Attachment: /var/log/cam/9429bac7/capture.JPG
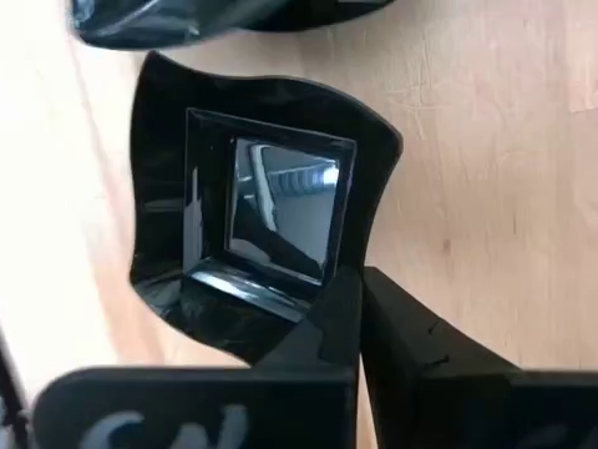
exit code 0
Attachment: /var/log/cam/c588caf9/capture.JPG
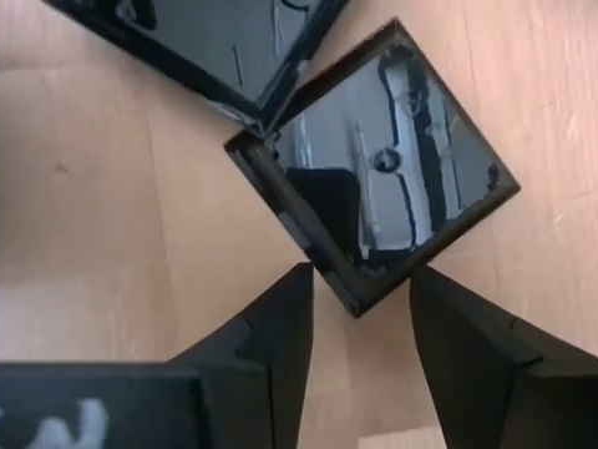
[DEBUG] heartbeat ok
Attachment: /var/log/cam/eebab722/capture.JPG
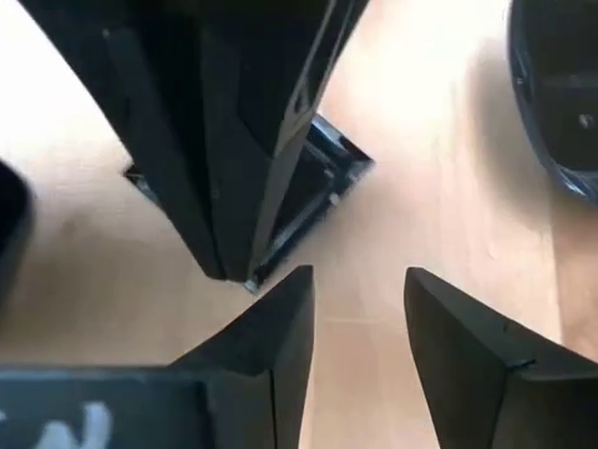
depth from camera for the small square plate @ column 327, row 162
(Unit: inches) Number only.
6.4

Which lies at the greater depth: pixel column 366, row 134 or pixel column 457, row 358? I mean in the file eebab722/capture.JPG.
pixel column 366, row 134

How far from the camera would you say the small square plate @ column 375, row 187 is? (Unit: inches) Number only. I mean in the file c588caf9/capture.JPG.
4.6

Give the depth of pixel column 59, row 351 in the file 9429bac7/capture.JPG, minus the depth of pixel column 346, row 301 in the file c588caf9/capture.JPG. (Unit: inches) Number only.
4.1

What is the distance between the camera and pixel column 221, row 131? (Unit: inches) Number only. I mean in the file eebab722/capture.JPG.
2.9

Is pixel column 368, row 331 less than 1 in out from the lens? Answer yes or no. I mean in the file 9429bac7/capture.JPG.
No.

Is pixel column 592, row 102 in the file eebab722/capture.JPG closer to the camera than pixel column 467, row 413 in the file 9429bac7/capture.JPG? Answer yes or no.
No.

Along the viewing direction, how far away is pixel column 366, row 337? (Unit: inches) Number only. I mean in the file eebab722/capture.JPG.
6.1

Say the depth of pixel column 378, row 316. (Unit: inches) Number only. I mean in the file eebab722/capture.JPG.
6.2

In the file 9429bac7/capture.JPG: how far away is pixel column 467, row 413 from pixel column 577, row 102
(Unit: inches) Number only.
5.7

